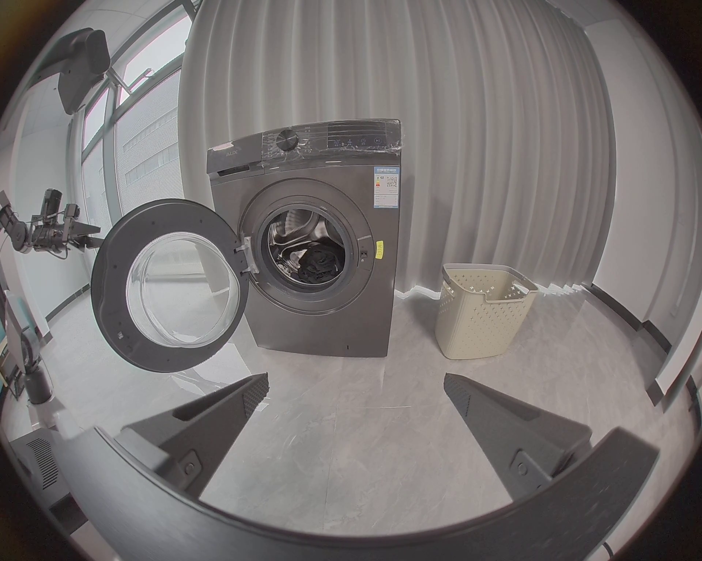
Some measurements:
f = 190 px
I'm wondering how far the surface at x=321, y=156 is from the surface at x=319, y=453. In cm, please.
84.3 cm
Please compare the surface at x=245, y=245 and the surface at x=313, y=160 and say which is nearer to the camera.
the surface at x=313, y=160
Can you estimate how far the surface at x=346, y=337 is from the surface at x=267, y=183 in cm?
59.9 cm
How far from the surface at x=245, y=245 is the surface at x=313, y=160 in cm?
34.5 cm
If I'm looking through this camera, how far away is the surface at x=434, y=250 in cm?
111.8 cm
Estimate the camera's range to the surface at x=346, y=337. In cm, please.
72.1 cm
